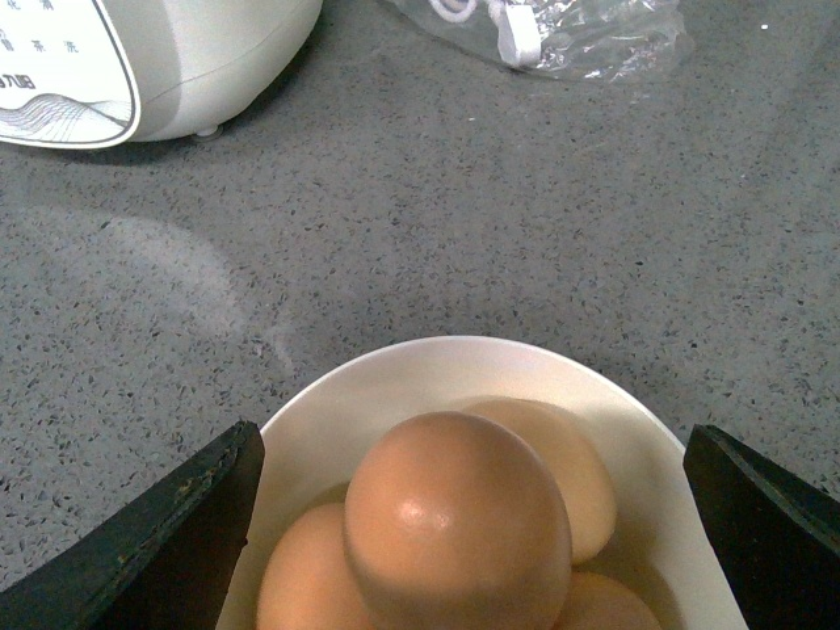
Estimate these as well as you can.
To close up the space between the gripper and the white bowl at (322, 433), which way should the gripper move sideways?
Answer:
left
From the camera's point of view, does the egg at (460, 545) need to move closer or farther to get to the white bowl at (322, 433)?
Answer:
farther
From the camera's view, to reach the white bowl at (322, 433), which way must the egg at (460, 545) travel horizontally?
Answer:
left
